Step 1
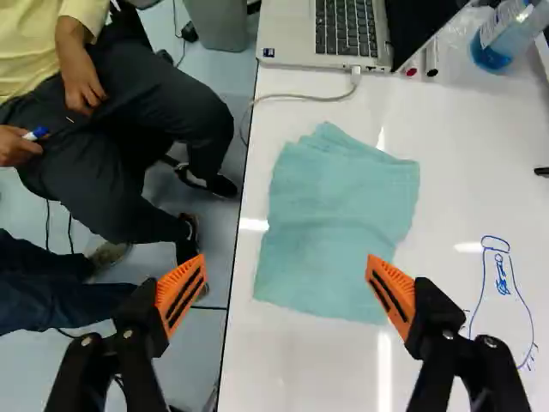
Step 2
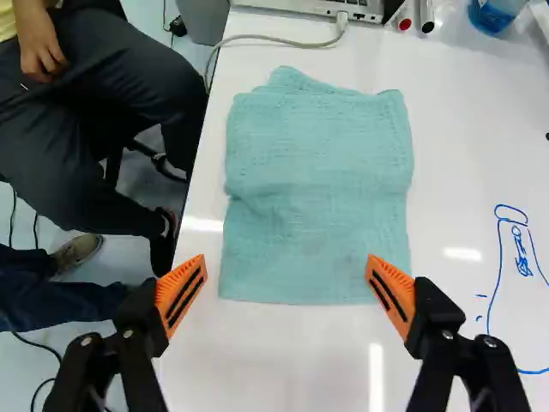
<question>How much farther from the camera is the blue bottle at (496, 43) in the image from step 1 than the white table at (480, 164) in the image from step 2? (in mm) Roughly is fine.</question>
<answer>75mm</answer>
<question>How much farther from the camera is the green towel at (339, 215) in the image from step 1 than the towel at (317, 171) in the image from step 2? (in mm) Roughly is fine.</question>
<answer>62mm</answer>
